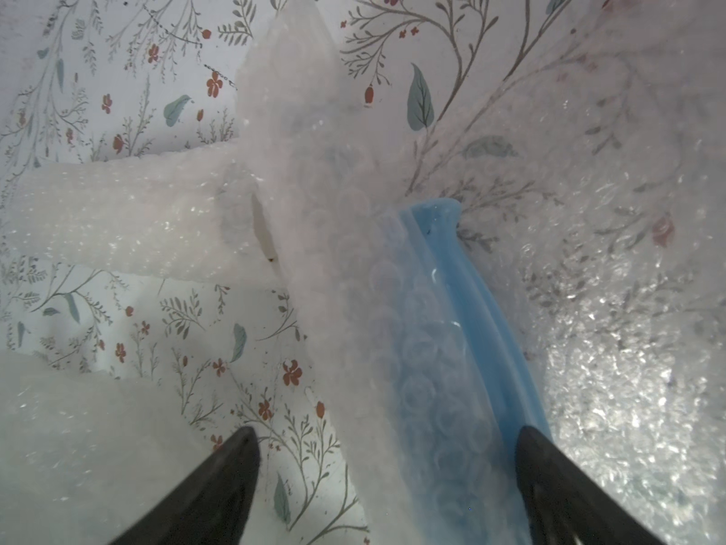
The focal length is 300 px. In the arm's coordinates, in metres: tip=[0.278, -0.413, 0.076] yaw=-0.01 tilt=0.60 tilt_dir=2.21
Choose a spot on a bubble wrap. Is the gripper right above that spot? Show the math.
Bubble wrap: pixel (153, 214)
Where the gripper would land: (440, 374)
Gap right in the image ≈ -0.140 m
Gap up in the image ≈ 0.079 m
Image right, in the arm's axes = (cos(yaw), sin(yaw)) = (cos(-0.01), sin(-0.01)) = (1.000, -0.010)
Image up, in the arm's axes = (-sin(yaw), cos(yaw)) = (0.010, 1.000)
Move = gap right × image right + gap up × image up = -0.140 × (1.000, -0.010) + 0.079 × (0.010, 1.000) = (-0.139, 0.080) m
Goal = tip + move = (0.278, -0.413) + (-0.139, 0.080) = (0.139, -0.333) m
Distance to move = √((-0.139)² + 0.080²) = 0.160 m
Lined up (within 0.02 m)? 0.160 ≥ 0.02, so no
